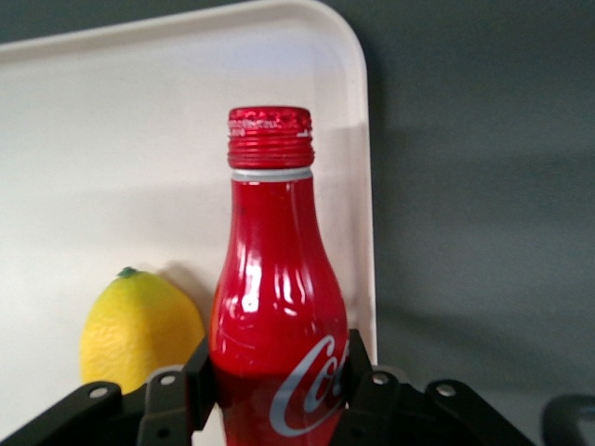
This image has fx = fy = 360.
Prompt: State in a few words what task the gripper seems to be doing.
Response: Grasping a red bottle

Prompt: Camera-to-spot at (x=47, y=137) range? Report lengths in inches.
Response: 7.9 inches

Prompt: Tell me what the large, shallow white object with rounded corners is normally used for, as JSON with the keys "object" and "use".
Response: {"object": "tray", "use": "holding or carrying items"}

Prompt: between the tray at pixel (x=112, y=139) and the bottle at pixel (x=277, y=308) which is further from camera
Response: The tray

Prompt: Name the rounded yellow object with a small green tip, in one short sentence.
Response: It is a lemon.

